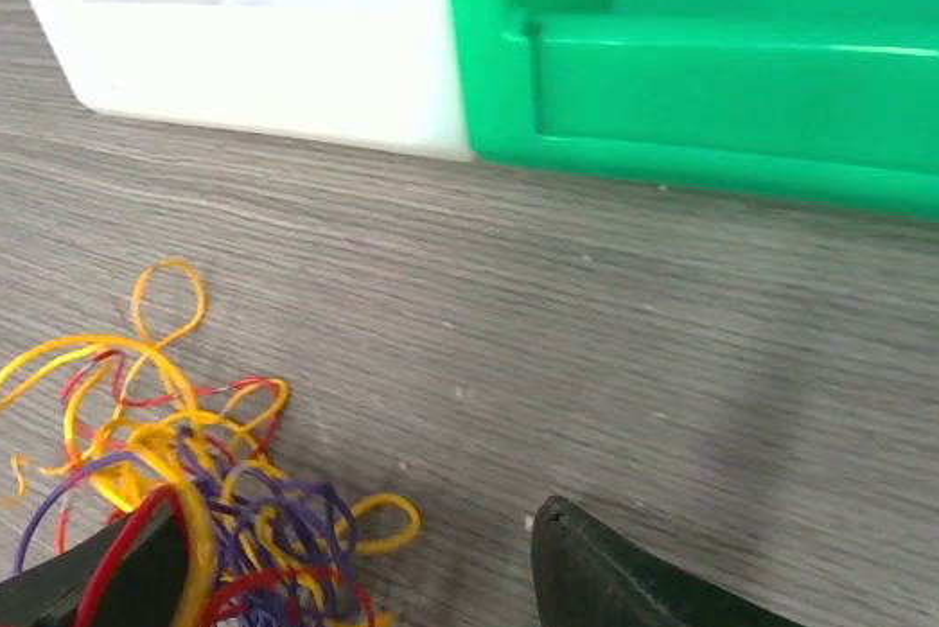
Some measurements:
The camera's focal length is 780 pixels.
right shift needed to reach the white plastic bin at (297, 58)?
no
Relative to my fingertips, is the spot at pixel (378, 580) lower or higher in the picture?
lower
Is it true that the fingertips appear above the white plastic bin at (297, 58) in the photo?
no
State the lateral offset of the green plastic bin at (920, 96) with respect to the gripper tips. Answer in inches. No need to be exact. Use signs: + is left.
-3
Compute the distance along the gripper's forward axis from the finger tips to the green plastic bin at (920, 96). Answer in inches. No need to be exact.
1
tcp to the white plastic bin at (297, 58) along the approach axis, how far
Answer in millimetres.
84
